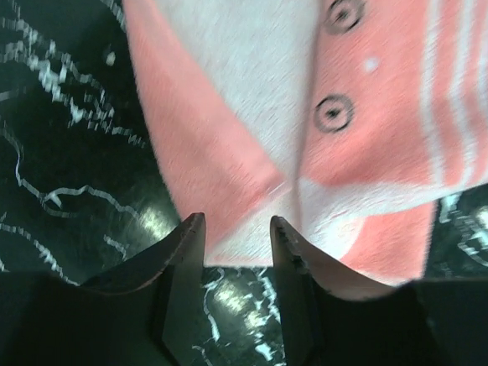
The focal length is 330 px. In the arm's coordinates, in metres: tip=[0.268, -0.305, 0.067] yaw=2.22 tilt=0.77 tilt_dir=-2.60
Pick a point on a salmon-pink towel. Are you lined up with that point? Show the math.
Salmon-pink towel: pixel (333, 105)
Where the gripper would land if it went straight down: (230, 208)
Offset right in the picture ≈ 0.057 m
Offset up in the picture ≈ 0.060 m
Picture right, in the arm's axes = (cos(yaw), sin(yaw)) = (cos(2.22), sin(2.22)) = (-0.605, 0.797)
Picture up, in the arm's axes = (-sin(yaw), cos(yaw)) = (-0.797, -0.605)
Move = offset right · picture right + offset up · picture up = 0.057 · (-0.605, 0.797) + 0.060 · (-0.797, -0.605) = (-0.082, 0.009) m
New position = tip + move = (0.268, -0.305) + (-0.082, 0.009) = (0.186, -0.296) m
Length of the move = √((-0.082)² + 0.009²) = 0.082 m
Lined up (within 0.02 m)? 0.082 ≥ 0.02, so no
